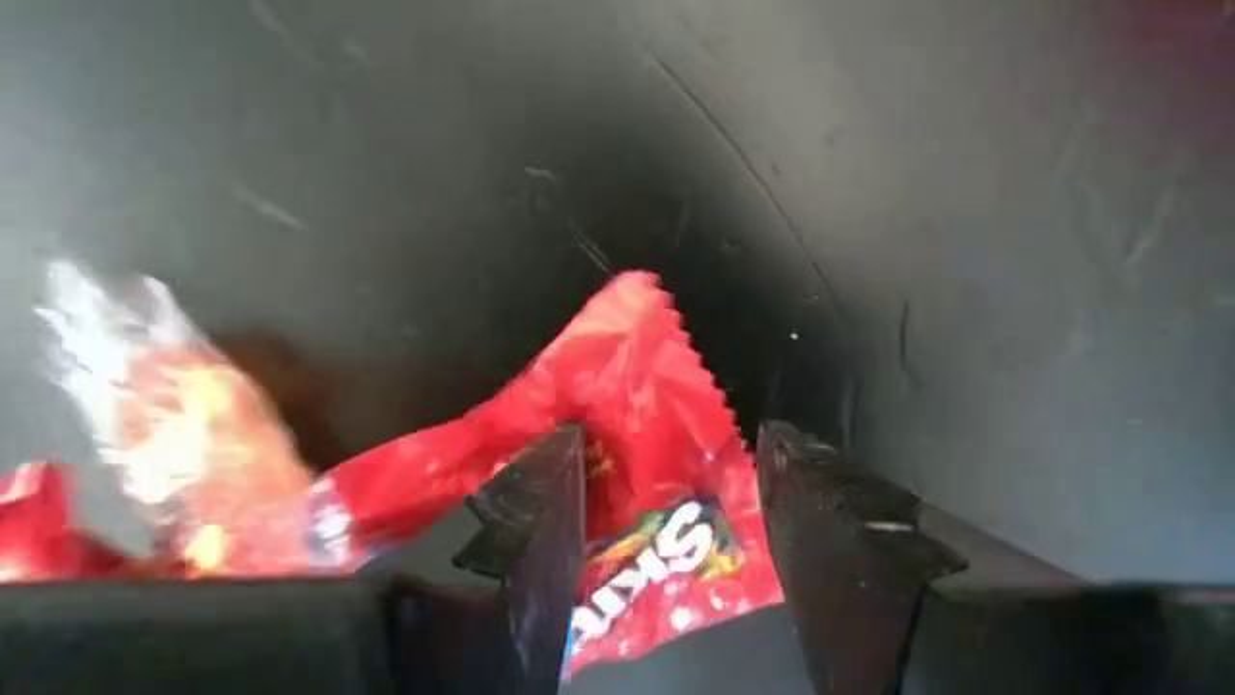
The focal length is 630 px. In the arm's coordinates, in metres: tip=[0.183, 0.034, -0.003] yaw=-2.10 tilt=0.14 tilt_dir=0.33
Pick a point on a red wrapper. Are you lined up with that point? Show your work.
Red wrapper: pixel (647, 454)
Going straight down, the gripper lands at: (674, 450)
Gap right in the image ≈ -0.004 m
Gap up in the image ≈ 0.003 m
Image right, in the arm's axes = (cos(yaw), sin(yaw)) = (cos(-2.10), sin(-2.10)) = (-0.505, -0.863)
Image up, in the arm's axes = (-sin(yaw), cos(yaw)) = (0.863, -0.505)
Move = gap right * image right + gap up * image up = -0.004 * (-0.505, -0.863) + 0.003 * (0.863, -0.505) = (0.005, 0.002) m
New position = tip + move = (0.183, 0.034) + (0.005, 0.002) = (0.188, 0.036) m
Length of the move = sqrt(0.005^2 + 0.002^2) = 0.005 m
Lined up (within 0.02 m)? 0.005 < 0.02, so yes
